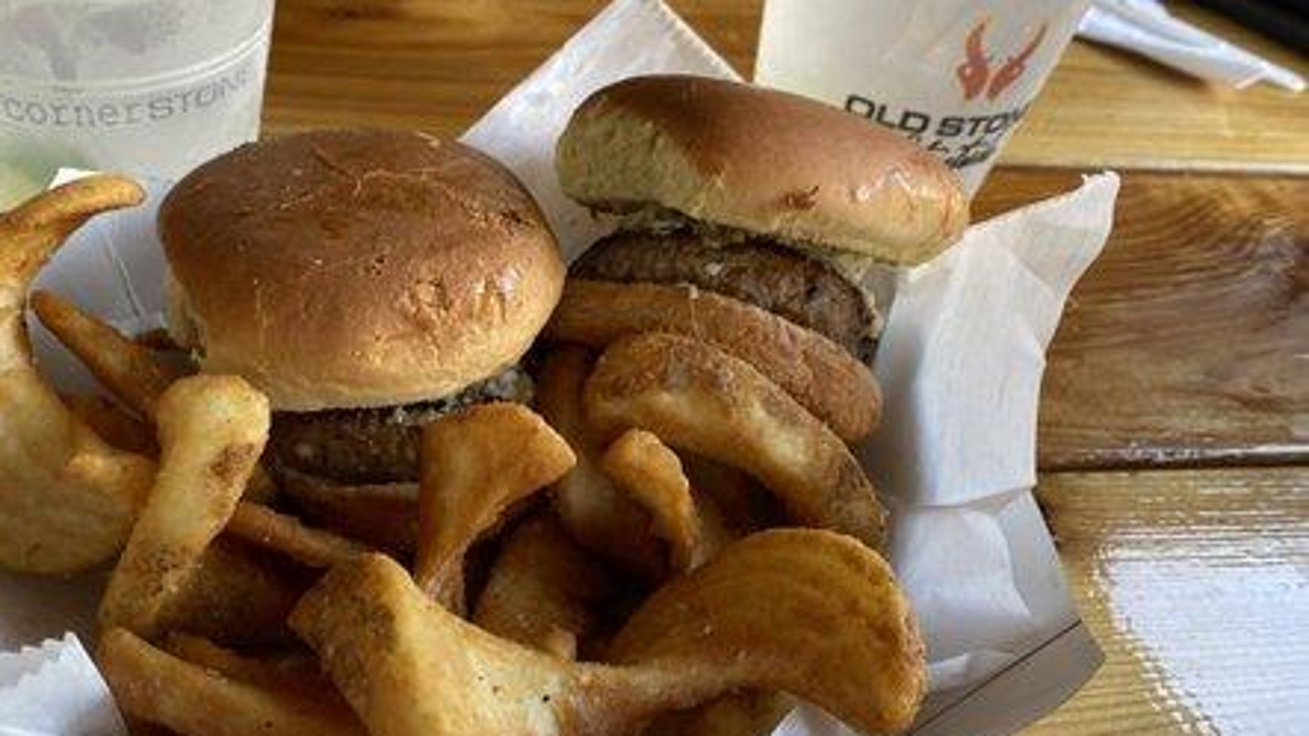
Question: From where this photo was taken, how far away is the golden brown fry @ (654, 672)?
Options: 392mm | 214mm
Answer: 392mm

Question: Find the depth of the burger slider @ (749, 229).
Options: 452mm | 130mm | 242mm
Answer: 452mm

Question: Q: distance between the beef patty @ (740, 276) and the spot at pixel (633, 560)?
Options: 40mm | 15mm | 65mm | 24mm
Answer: 65mm

